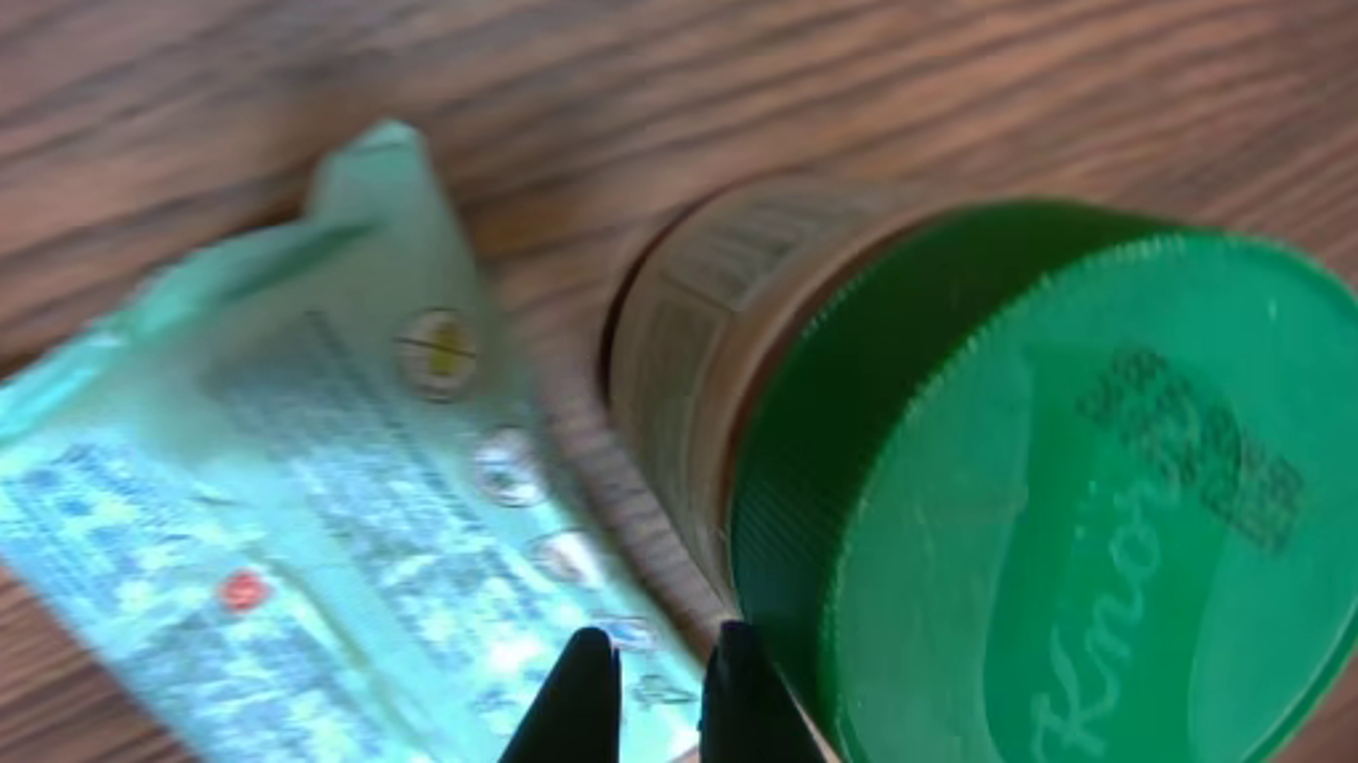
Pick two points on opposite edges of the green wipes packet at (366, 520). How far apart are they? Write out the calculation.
Real size ≈ 6.8 cm
Opposite edges: (101, 660), (543, 428)
Size in pixels = √((543 − 101)² + (660 − 428)²) = 499 px
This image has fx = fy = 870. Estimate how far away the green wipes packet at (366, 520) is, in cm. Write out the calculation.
Distance from the camera = focal length × real size / size in pixels = 870 × 6.8 / 499 = 11.9 cm
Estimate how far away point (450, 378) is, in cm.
11.9
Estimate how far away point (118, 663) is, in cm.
11.8
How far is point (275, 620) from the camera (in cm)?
12.5
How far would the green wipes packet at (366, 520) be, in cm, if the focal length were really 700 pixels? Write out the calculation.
Distance from the camera = focal length × real size / size in pixels = 700 × 6.8 / 499 = 9.5 cm
